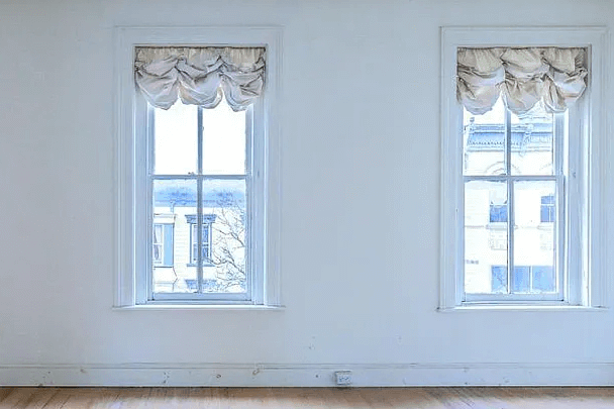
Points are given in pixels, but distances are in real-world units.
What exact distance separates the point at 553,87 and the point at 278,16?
6.74ft

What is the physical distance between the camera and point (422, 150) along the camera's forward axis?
17.4 feet

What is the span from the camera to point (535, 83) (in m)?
5.50

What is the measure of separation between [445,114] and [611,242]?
4.93 ft

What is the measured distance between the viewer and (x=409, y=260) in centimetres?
528

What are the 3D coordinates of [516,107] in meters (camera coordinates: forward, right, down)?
(5.49, 1.47, -0.70)

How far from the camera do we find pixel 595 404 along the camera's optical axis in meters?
4.99

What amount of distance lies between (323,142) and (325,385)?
1748 mm

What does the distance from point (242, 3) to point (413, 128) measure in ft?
5.01

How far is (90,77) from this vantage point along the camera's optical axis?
4.89 m

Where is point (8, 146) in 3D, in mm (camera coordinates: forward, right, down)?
(4768, -2141, -417)

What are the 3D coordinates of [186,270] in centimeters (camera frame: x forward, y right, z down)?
(514, -90, 49)

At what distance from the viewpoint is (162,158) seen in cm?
512

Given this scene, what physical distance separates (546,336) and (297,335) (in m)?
1.79

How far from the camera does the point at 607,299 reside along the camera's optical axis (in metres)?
5.54

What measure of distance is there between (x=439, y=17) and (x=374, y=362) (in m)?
2.53

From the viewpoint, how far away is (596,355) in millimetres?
5525

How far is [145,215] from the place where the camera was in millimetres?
5061
